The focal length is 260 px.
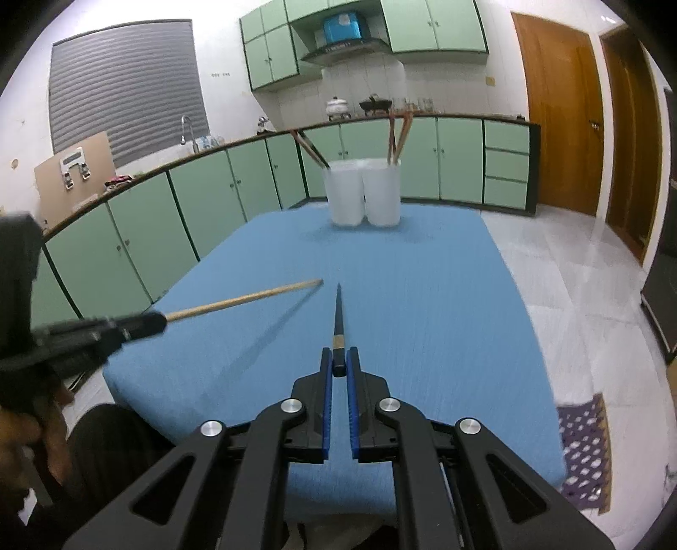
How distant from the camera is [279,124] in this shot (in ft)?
8.507

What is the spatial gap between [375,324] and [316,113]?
2923mm

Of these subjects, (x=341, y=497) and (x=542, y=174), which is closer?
(x=341, y=497)

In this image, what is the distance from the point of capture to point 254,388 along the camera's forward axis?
0.230 meters

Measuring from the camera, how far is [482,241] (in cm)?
40.2

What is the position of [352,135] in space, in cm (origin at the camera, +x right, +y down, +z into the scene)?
(12.0, -130.3, 194.3)

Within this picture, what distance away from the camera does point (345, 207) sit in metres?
0.499

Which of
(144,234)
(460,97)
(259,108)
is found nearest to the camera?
(144,234)

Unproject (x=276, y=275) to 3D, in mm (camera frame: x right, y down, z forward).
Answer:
(-97, -20, 398)

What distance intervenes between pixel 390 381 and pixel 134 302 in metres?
1.543

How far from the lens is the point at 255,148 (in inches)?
69.73

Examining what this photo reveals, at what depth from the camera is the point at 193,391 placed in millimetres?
230

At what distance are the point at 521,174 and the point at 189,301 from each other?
2.171m

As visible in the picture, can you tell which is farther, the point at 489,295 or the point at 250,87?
the point at 250,87

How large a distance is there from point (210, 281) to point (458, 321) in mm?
393

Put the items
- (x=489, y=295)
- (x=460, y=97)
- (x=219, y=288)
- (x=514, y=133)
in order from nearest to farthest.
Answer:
1. (x=489, y=295)
2. (x=219, y=288)
3. (x=514, y=133)
4. (x=460, y=97)

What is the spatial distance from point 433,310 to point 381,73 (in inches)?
105.03

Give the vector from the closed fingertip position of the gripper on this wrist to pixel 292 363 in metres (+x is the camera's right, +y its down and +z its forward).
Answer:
(-0.047, 0.039, 0.122)

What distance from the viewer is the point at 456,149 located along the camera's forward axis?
1.638m

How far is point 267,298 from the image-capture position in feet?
1.150

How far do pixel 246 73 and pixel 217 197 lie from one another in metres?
1.742

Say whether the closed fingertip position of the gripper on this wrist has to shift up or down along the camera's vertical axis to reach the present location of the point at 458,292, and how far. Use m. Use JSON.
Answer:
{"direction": "up", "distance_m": 0.032}

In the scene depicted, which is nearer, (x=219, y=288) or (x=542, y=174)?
(x=219, y=288)

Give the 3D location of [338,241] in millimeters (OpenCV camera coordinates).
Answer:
(1, -84, 464)

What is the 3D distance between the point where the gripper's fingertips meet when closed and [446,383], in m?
0.131

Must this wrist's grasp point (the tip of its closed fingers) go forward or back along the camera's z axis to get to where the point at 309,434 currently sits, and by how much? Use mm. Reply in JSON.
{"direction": "back", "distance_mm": 60}

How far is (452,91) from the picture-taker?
1713 millimetres
